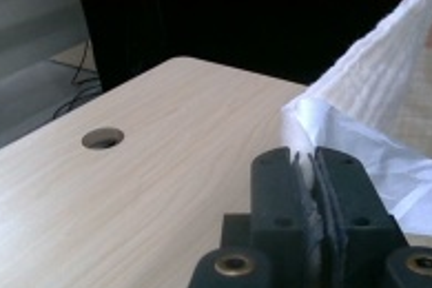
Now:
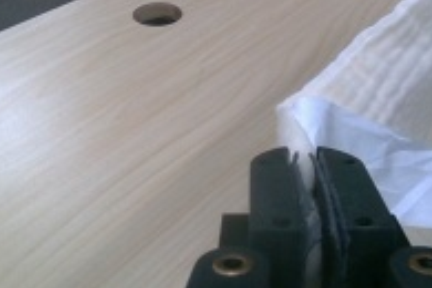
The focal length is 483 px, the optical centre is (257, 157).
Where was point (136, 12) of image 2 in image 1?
[84, 138]
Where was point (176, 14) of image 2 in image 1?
[119, 136]
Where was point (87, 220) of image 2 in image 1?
out of view
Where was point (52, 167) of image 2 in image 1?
[10, 283]
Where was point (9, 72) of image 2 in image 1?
out of view
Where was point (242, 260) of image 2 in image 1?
on the gripper
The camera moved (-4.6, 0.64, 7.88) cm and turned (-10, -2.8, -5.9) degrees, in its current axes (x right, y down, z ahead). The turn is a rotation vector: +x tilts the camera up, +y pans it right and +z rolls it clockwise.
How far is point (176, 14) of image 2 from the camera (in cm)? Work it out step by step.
In image 1: (119, 136)
Lens distortion: small
Corrected for the turn = (119, 136) rotated by (10, 2.8, 5.9) degrees = (148, 38)
Shift in x = 148 - 176 = -28 px
Pixels from centre = 148 - 257 = -109 px
Depth = (focal length × move right - pixels from centre × move ahead) / shift = (483 × (-4.6) - (-109) × 7.88) / (-28) = (-2221.8 - (-858.92)) / (-28) = -1362.88 / (-28) = 48.7 cm
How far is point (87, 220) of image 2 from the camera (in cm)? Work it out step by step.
In image 1: out of view, so can't triangulate
Depth by eye ≈ 29.8 cm
